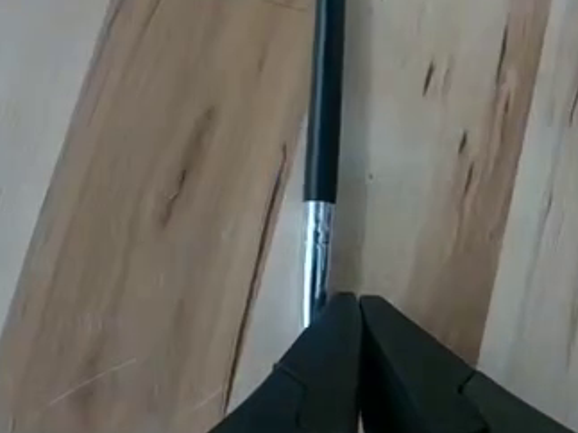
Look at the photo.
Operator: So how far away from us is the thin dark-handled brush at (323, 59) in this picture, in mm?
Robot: 112 mm
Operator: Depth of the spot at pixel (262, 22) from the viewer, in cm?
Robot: 11.5 cm
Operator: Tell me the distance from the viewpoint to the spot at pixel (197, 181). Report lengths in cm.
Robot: 11.1 cm
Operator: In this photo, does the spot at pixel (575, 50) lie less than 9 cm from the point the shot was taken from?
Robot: no
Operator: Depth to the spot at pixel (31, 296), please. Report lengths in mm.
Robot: 108 mm
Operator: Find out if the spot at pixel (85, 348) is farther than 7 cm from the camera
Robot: yes
